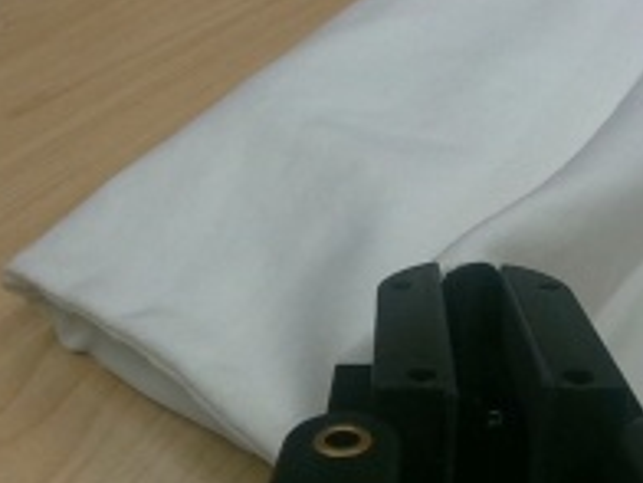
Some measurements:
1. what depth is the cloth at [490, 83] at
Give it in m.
About 0.223 meters from the camera.
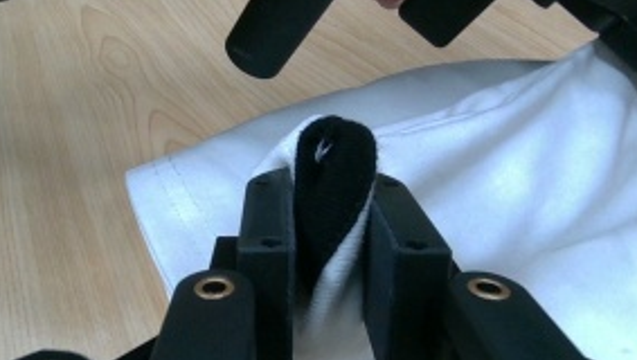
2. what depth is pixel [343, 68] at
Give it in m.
About 0.279 meters from the camera.
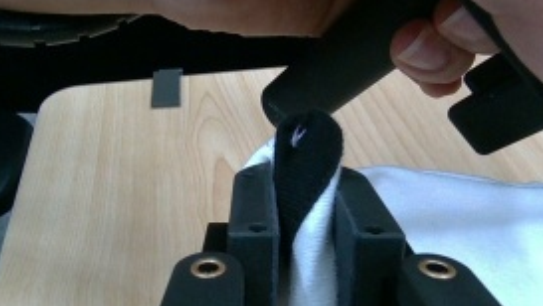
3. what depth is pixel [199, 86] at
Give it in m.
About 0.334 meters from the camera.
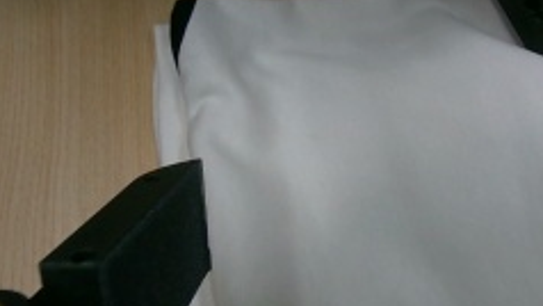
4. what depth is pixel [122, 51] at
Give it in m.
About 0.209 meters from the camera.
